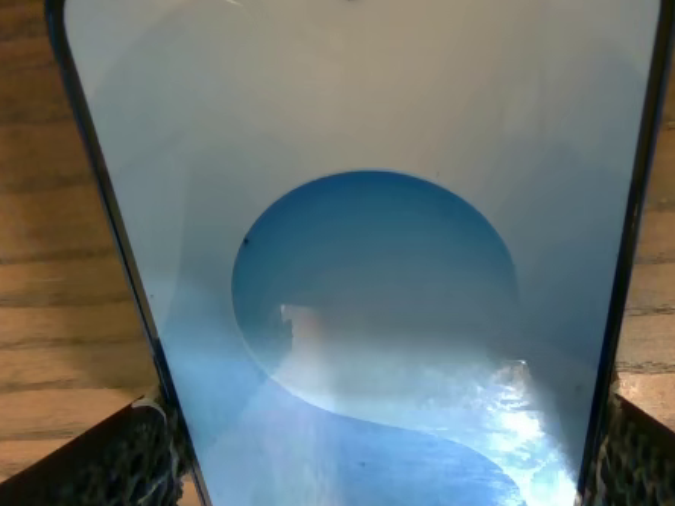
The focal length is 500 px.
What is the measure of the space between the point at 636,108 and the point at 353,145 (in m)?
0.038

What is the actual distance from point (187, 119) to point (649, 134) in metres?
0.063

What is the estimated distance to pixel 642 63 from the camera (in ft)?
0.191

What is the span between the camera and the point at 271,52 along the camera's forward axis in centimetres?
6.4

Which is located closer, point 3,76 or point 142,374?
point 3,76

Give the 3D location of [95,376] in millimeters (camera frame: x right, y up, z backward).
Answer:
(-45, -23, -98)

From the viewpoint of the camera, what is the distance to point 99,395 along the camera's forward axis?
10.0cm

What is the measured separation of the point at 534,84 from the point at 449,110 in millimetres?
11

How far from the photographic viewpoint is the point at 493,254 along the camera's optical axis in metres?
0.072

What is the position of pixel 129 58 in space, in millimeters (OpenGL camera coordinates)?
(-27, 26, -68)

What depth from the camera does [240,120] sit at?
0.225 feet

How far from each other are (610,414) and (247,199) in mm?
75

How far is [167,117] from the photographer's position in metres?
0.070

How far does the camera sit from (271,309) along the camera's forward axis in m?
0.081

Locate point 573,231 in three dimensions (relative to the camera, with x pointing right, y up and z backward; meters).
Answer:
(0.035, 0.003, -0.069)

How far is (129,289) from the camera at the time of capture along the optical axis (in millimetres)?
88

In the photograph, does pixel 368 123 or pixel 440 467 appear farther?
pixel 440 467

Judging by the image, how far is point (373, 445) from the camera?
0.296 ft

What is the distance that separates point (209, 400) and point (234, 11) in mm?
64

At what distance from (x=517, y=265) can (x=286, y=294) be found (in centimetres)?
3.6
